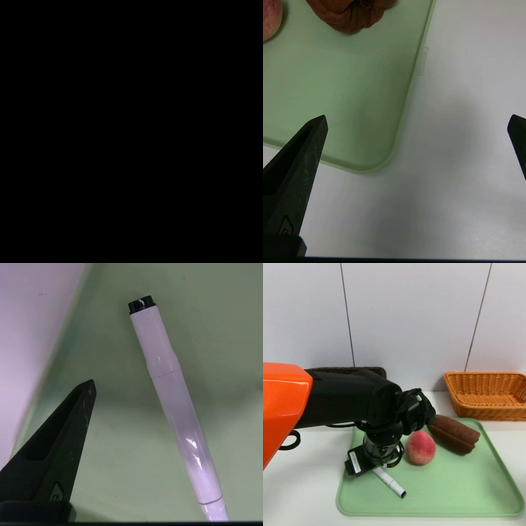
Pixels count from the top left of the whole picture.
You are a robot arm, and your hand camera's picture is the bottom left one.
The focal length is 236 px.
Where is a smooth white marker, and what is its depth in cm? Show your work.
Location: (182, 420)
Edges: (166, 416), (193, 405)
Size in the image = √((193 − 166)² + (416 − 405)²) = 29 px
Physical size ≈ 1.6 cm
Distance from the camera = focal length × physical size / size in the image = 236 × 1.6 / 29 = 13.0 cm
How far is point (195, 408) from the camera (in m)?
0.133
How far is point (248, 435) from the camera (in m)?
0.139
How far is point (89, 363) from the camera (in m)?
0.125
